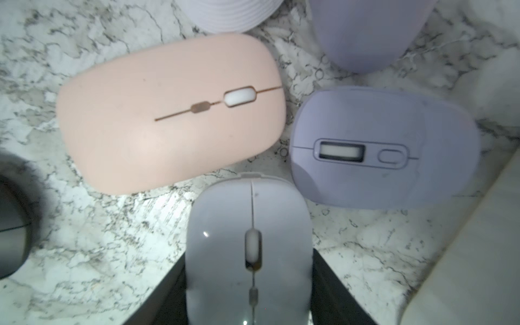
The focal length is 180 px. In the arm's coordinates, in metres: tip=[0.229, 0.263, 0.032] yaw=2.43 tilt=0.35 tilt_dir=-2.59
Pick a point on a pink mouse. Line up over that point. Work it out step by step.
Pink mouse: at (168, 113)
Spot straight below the gripper: (255, 262)
Offset right in the picture ≈ -0.039 m
Offset up in the picture ≈ 0.070 m
Picture right, in the arm's axes = (cos(yaw), sin(yaw)) = (cos(2.43), sin(2.43)) = (-0.757, 0.653)
Picture up, in the arm's axes = (-sin(yaw), cos(yaw)) = (-0.653, -0.757)
Move = offset right · picture right + offset up · picture up = -0.039 · (-0.757, 0.653) + 0.070 · (-0.653, -0.757) = (-0.016, -0.078) m
New position = tip + move = (0.229, 0.263) + (-0.016, -0.078) = (0.213, 0.185) m
Length of the move = √((-0.016)² + (-0.078)²) = 0.080 m
Lined up before the move (within 0.02 m)? 0.080 ≥ 0.02, so no
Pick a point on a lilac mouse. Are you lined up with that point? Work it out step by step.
Lilac mouse: at (385, 149)
Spot straight below the gripper: (255, 262)
Offset right in the picture ≈ 0.059 m
Offset up in the picture ≈ 0.056 m
Picture right, in the arm's axes = (cos(yaw), sin(yaw)) = (cos(2.43), sin(2.43)) = (-0.757, 0.653)
Picture up, in the arm's axes = (-sin(yaw), cos(yaw)) = (-0.653, -0.757)
Move = offset right · picture right + offset up · picture up = 0.059 · (-0.757, 0.653) + 0.056 · (-0.653, -0.757) = (-0.081, -0.004) m
New position = tip + move = (0.229, 0.263) + (-0.081, -0.004) = (0.148, 0.259) m
Length of the move = √((-0.081)² + (-0.004)²) = 0.081 m
Lined up (within 0.02 m)? 0.081 ≥ 0.02, so no
